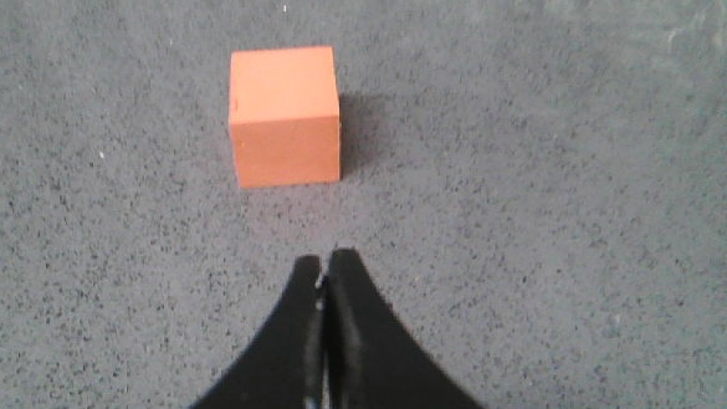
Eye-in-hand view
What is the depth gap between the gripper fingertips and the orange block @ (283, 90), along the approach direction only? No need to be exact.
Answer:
The orange block @ (283, 90) is 23 centimetres ahead.
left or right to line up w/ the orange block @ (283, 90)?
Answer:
left
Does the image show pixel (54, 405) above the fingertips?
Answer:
No.
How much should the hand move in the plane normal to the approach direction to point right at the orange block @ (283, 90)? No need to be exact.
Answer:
The gripper should go 3 centimetres to the left and 3 centimetres down.
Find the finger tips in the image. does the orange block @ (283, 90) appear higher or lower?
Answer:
The orange block @ (283, 90) is higher in the image.
